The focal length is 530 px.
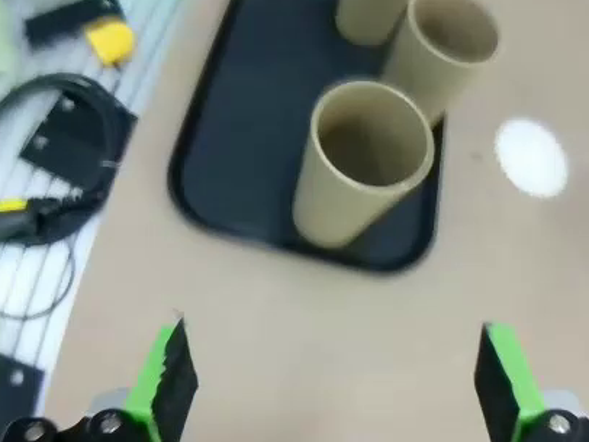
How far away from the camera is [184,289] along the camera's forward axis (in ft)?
1.504

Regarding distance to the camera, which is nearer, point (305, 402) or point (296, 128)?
point (305, 402)

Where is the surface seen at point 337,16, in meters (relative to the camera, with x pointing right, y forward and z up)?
(0.046, 0.561, 0.230)

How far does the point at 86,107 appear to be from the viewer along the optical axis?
63.9 cm

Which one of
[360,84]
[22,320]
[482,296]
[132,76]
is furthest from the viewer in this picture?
[132,76]

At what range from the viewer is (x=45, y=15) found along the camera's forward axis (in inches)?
26.39

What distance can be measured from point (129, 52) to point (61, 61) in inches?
4.00

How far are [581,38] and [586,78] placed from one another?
0.077 meters

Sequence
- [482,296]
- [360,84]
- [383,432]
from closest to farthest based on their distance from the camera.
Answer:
[360,84] < [383,432] < [482,296]

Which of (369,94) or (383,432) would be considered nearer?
(369,94)

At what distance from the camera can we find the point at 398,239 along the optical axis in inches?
19.62

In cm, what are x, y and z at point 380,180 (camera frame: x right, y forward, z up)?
(7.3, 44.0, 3.4)

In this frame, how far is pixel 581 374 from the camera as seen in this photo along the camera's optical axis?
1.584 feet

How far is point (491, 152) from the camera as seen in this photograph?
0.556 m

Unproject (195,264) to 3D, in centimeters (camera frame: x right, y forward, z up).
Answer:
(-9.0, 46.8, -4.0)

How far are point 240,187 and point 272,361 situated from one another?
0.163m

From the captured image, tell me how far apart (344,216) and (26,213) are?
38.2 cm

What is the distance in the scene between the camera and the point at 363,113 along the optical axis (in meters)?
0.393

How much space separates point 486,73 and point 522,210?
180mm

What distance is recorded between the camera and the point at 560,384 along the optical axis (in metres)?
0.477

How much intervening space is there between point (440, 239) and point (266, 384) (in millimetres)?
221

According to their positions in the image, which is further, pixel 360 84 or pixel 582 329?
pixel 582 329

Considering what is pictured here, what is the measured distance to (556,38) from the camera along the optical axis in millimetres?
639
